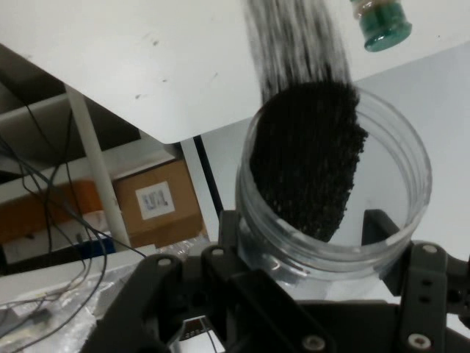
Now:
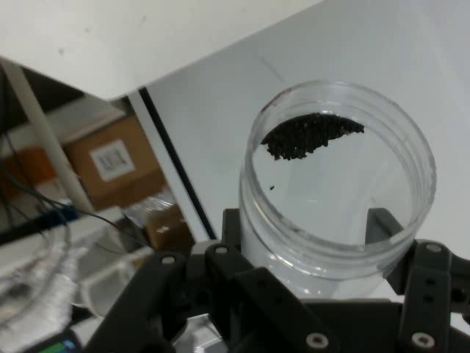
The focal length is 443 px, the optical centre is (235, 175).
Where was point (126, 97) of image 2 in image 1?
[179, 144]
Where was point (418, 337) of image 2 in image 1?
on the gripper
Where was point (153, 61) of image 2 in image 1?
[214, 113]
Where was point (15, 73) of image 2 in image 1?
[81, 109]
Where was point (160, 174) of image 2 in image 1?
[199, 219]
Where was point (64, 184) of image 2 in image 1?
[109, 217]
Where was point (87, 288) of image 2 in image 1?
hidden
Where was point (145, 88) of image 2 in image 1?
[199, 136]
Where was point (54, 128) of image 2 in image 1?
[108, 163]
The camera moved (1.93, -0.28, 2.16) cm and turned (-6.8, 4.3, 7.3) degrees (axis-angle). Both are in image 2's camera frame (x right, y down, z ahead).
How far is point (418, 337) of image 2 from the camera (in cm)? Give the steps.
Match in image 1: it moves with the camera, so can't triangulate
Estimated depth ≈ 9.6 cm
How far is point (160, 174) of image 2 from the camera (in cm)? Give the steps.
Match in image 1: (199, 219)
Lens distortion: small
Without the rotation = (199, 219) rotated by (6.8, -4.3, -7.3) degrees = (168, 173)
Disparity in x = 168 − 160 = 8 px, too small to triangulate
Estimated depth ≈ 134.0 cm
